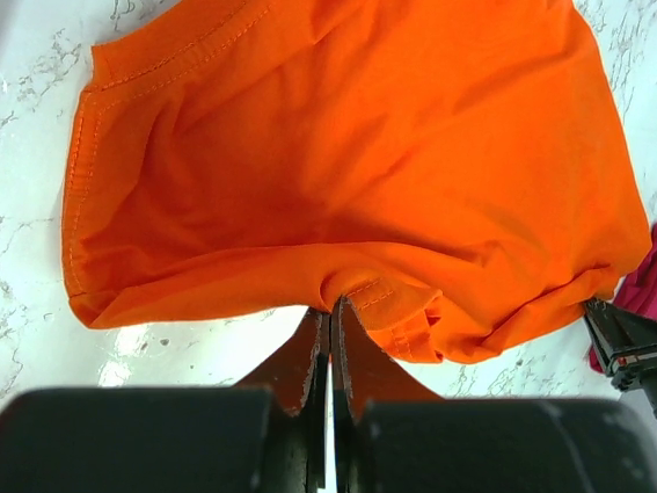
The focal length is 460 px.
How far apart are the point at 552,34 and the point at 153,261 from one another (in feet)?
1.09

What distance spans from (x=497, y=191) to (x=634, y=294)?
0.34m

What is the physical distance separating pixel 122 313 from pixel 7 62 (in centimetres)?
12.3

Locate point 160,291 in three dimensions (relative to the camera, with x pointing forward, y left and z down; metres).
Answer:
(0.236, 0.087, 0.024)

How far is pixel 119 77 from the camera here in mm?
210

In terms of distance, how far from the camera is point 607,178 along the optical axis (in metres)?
0.45

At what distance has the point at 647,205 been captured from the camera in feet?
1.81

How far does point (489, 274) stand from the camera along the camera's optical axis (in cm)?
40.9

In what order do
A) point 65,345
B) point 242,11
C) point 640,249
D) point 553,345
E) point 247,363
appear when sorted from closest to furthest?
point 242,11 → point 65,345 → point 247,363 → point 640,249 → point 553,345

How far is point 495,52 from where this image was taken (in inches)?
12.96

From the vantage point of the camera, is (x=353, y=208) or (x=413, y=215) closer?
(x=353, y=208)

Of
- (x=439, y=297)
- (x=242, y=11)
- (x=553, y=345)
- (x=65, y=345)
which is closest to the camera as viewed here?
(x=242, y=11)

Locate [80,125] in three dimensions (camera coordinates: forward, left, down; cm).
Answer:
(21.4, 11.6, -5.6)

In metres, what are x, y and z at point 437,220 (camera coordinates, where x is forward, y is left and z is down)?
(0.361, -0.087, -0.020)

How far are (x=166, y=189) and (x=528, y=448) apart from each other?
0.24m

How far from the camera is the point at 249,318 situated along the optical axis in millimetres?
304

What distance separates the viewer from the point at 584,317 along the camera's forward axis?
0.52 m

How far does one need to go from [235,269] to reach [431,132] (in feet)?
0.57

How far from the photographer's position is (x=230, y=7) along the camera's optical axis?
8.74 inches

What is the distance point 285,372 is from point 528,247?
396mm

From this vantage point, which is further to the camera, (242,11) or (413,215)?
(413,215)

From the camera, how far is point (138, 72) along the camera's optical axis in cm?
21.2

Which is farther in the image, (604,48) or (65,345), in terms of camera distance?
(604,48)
